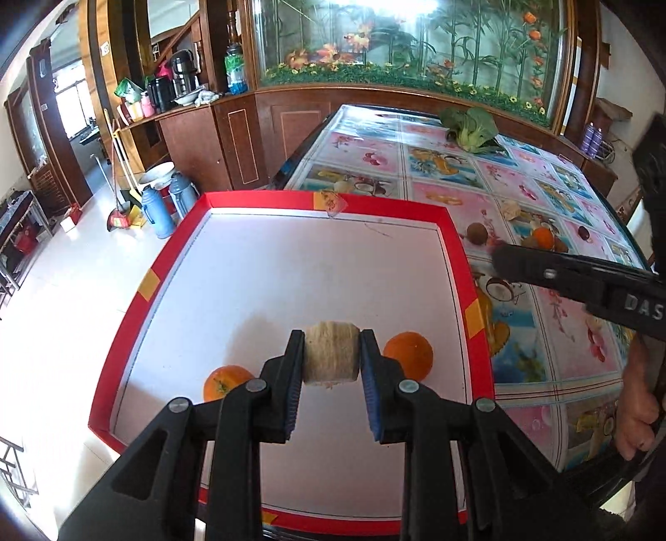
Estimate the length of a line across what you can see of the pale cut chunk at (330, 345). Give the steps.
Real size ≈ 2.8 cm
Edges: (330, 386), (331, 321)
Size in the image = √((331 - 330)² + (386 - 321)²) = 65 px
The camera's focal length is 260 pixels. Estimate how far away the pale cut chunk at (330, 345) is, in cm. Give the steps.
Depth = focal length · real size / size in the image = 260 · 2.8 / 65 = 11.2 cm
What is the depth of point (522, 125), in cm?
93.0
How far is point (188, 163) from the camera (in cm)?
129.2
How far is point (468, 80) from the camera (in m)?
0.91
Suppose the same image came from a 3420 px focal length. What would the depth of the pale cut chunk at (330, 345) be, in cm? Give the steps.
Depth = focal length · real size / size in the image = 3420 · 2.8 / 65 = 147.3 cm
